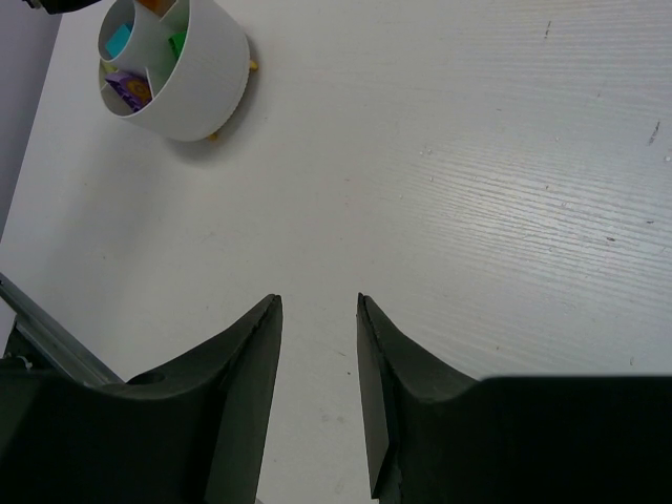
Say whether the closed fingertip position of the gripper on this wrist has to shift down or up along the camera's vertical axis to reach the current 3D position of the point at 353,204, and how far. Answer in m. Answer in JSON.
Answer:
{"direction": "up", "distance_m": 0.064}

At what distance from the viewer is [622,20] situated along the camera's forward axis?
0.872 ft

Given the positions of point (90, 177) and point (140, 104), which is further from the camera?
point (90, 177)

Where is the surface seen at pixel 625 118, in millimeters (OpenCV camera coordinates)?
(183, -89, 258)

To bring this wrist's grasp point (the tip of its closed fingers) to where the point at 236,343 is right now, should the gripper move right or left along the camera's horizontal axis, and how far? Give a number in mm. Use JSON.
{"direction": "left", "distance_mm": 17}

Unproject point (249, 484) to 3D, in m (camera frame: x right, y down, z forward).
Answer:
(-0.021, 0.054, 0.098)

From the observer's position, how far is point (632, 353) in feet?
0.792

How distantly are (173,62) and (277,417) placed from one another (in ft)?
1.157

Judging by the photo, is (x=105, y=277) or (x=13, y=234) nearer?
(x=105, y=277)

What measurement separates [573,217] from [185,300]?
38.4 cm

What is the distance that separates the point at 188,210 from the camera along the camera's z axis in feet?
1.561

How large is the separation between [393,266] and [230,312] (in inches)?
7.25

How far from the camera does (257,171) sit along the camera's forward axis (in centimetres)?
42.3

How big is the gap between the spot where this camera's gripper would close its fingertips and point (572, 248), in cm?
19.8

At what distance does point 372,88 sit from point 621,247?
231 millimetres

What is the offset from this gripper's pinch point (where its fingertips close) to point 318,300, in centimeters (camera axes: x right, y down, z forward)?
(-0.9, 2.1, 21.5)

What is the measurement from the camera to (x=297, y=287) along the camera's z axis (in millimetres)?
378

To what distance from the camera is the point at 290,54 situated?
1.380ft

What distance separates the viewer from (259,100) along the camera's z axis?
0.435 m

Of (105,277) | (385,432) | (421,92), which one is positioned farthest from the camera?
(105,277)

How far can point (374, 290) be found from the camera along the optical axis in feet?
1.103

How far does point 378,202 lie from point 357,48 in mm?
150

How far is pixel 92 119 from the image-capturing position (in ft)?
2.053

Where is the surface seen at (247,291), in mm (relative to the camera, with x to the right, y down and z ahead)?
(-89, 33, 411)

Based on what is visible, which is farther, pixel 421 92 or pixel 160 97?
pixel 160 97

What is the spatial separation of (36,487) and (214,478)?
4.3 centimetres

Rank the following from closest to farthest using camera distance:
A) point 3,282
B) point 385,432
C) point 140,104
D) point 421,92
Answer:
point 385,432
point 421,92
point 140,104
point 3,282
